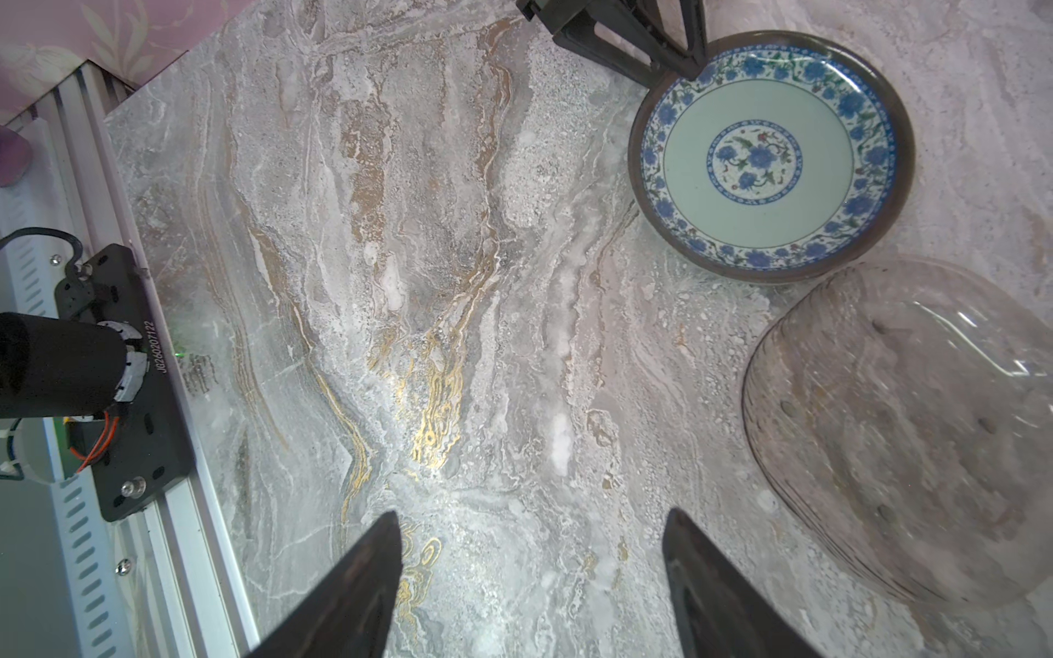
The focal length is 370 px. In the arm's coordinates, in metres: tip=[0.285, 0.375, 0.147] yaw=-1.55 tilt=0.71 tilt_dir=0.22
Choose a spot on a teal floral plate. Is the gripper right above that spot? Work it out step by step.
Teal floral plate: at (773, 147)
Where the gripper would land: (563, 463)
Gap right in the picture ≈ 0.136 m
Gap up in the picture ≈ 0.177 m
Picture right, in the arm's axes = (cos(yaw), sin(yaw)) = (cos(-1.55), sin(-1.55)) = (0.021, -1.000)
Picture up, in the arm's axes = (-sin(yaw), cos(yaw)) = (1.000, 0.021)
Move = gap right × picture right + gap up × picture up = 0.136 × (0.021, -1.000) + 0.177 × (1.000, 0.021) = (0.180, -0.132) m
Target = tip + move = (0.285, 0.375) + (0.180, -0.132) = (0.465, 0.243) m
Length of the move = √(0.180² + (-0.132)²) = 0.223 m
Lined up (within 0.02 m)? 0.223 ≥ 0.02, so no
